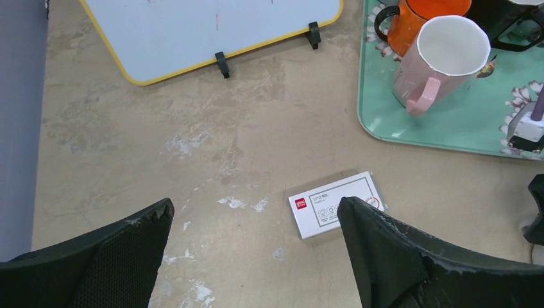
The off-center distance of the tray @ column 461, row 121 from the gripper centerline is 28 cm to the right.
